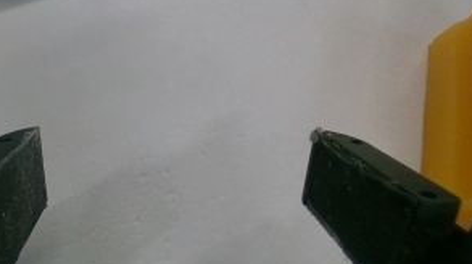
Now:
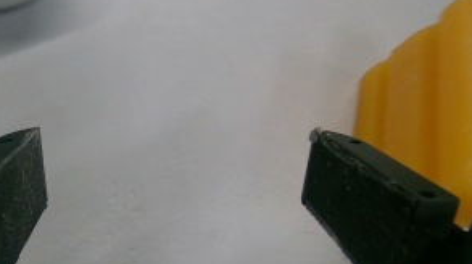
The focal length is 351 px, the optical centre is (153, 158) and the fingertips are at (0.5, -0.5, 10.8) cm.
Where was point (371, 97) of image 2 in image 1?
[448, 65]
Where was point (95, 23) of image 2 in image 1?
out of view
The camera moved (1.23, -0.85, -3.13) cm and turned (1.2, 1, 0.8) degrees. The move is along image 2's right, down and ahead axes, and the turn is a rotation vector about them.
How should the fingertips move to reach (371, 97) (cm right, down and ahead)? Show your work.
Match in image 1: (448, 65)
Lens distortion: small
Without the rotation = (448, 65) rotated by (-1.2, -1, -0.8) degrees = (435, 70)
Disparity in x = 435 - 371 = 64 px
Pixels from centre = 435 - 153 = 282 px
Depth = (focal length * move right - pixels from centre * move ahead) / disparity = (351 * 1.23 - 282 * (-3.13)) / 64 = (431.73 - (-882.66)) / 64 = 1314.39 / 64 = 20.5 cm
Right of the camera = (x - centre x) * depth / focal length = (371 - 153) * 20.5 / 351 = 12.7 cm
Down from the camera = (y - centre y) * depth / focal length = (97 - 158) * 20.5 / 351 = -3.6 cm
Offset = (right, down, depth) - fingertips = (12.7, -3.6, 20.5) - (0.5, -0.5, 10.8) = (12.2, -3.1, 9.7) cm
Between the fingers? no
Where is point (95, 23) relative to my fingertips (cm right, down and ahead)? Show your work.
Match in image 1: out of view, so can't triangulate
Estimated depth: about 20.8 cm
Right of the camera = (x - centre x) * depth / focal length = (95 - 153) * 20.8 / 351 = -3.4 cm
Down from the camera = (y - centre y) * depth / focal length = (23 - 158) * 20.8 / 351 = -8.0 cm
Offset = (right, down, depth) - fingertips = (-3.4, -8.0, 20.8) - (0.5, -0.5, 10.8) = (-3.9, -7.5, 10.0) cm
Between the fingers? no
